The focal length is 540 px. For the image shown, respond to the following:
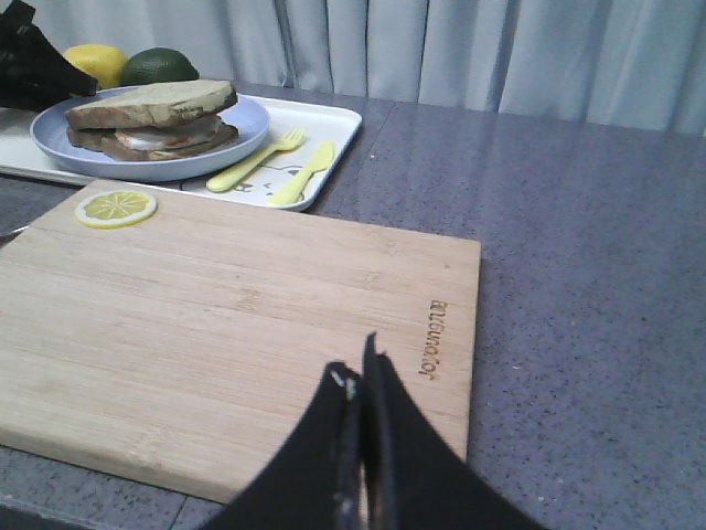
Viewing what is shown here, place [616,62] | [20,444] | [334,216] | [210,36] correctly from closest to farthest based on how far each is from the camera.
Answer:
[20,444] → [334,216] → [616,62] → [210,36]

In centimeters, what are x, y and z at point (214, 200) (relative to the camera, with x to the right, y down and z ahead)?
(-11.2, -4.3, 45.3)

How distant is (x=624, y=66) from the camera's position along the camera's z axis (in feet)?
2.160

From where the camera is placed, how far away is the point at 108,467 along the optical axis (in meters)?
0.254

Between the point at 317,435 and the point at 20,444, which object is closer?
the point at 317,435

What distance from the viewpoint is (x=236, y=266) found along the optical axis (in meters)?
0.375

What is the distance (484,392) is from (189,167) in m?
0.318

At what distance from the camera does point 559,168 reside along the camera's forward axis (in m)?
0.586

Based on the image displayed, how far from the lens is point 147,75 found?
0.637m

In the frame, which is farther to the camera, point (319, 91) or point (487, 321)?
point (319, 91)

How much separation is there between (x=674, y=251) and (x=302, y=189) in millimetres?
319

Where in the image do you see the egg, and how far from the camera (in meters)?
[154, 136], 0.495 meters

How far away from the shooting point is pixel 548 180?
557 mm

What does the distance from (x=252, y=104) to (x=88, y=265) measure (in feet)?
1.050

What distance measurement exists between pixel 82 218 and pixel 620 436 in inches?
15.19

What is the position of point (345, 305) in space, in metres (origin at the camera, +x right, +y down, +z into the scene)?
(-0.002, 0.034, 0.344)

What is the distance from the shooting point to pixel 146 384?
283 millimetres

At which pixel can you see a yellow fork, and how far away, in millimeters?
(259,157), 549 millimeters

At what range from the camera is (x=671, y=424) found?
29.9 cm
